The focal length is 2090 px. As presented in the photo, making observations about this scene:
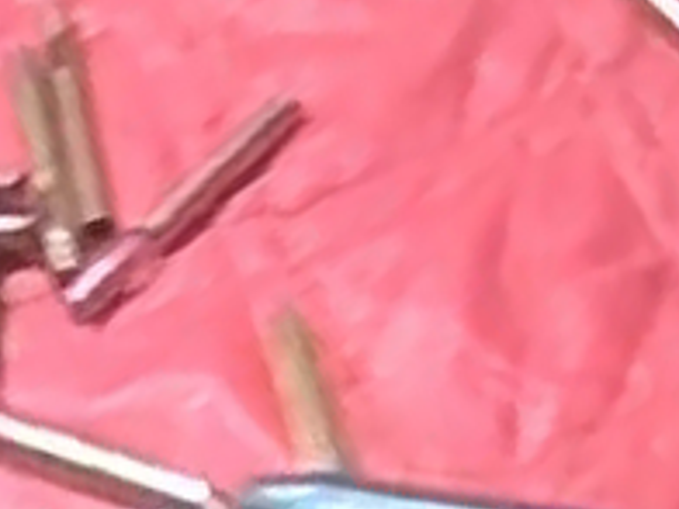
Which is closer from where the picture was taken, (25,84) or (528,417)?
(528,417)

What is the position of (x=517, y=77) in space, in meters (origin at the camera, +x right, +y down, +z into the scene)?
(0.050, -0.049, 0.580)

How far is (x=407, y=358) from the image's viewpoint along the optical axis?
51.3 centimetres

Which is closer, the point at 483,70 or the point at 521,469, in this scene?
the point at 521,469

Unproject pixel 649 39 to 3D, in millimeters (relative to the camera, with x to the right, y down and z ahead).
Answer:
(86, -60, 578)

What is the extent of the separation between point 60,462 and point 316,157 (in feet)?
0.37

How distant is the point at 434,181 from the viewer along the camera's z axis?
55.5 centimetres

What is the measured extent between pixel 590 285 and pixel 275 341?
0.08 m

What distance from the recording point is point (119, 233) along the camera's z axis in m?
0.55

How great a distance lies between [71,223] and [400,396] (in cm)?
10.2

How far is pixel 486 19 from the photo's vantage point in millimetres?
593

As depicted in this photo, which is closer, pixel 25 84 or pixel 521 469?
pixel 521 469

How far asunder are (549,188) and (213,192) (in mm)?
89

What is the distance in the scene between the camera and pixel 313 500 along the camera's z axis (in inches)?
12.88

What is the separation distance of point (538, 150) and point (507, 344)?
0.07 m

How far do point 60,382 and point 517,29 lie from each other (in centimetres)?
16.8

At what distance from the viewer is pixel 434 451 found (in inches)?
19.54

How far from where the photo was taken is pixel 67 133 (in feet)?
1.88

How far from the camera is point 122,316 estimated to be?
53.2 centimetres

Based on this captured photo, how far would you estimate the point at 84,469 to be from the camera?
0.50 meters

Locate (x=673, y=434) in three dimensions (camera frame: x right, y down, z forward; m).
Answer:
(0.079, 0.043, 0.492)
